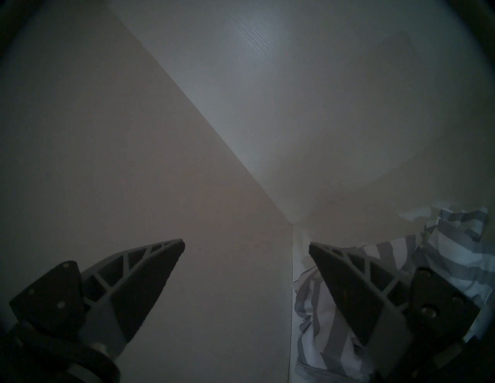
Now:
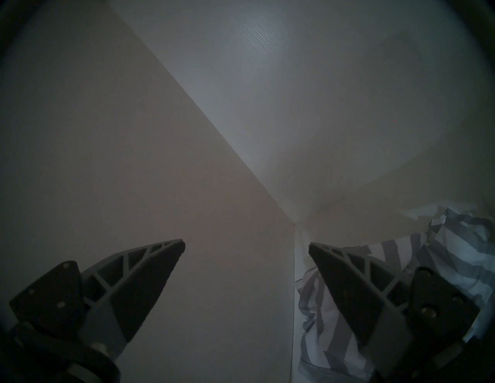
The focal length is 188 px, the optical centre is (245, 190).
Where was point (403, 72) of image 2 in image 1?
[401, 73]
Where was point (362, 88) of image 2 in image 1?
[360, 90]
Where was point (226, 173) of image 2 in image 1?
[224, 174]
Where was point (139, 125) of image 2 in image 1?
[137, 126]
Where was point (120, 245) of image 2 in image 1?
[118, 246]
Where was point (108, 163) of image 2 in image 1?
[107, 164]
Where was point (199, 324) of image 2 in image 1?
[198, 325]
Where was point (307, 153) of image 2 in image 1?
[305, 154]
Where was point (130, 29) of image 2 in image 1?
[129, 30]
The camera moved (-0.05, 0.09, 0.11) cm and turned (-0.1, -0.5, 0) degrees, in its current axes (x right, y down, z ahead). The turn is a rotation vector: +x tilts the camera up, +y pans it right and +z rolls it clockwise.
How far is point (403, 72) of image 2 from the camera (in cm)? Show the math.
Match in image 1: (401, 73)
Lens distortion: too large to triangulate
Depth ≈ 31.9 cm
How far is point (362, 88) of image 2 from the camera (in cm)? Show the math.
Match in image 1: (360, 90)
Lens distortion: too large to triangulate
Depth ≈ 35.6 cm
